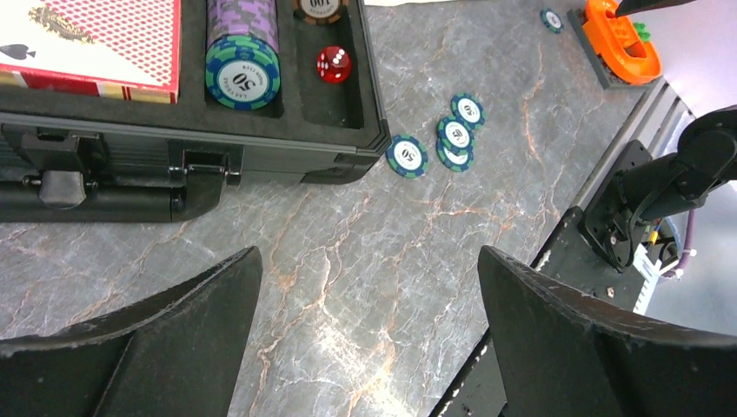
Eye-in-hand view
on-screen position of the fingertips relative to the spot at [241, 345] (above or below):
Above
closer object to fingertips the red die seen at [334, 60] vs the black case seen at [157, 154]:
The black case
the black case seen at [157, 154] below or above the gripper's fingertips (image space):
Above
